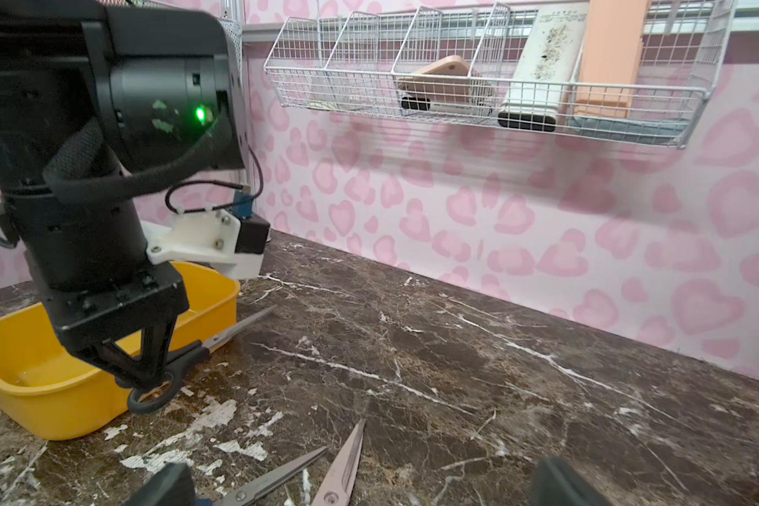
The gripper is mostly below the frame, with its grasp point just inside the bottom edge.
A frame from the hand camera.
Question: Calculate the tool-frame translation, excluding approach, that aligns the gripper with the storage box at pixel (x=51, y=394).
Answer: 25.1 cm left / 12.9 cm down.

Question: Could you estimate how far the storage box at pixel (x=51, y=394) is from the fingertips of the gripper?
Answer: 32.6 cm.

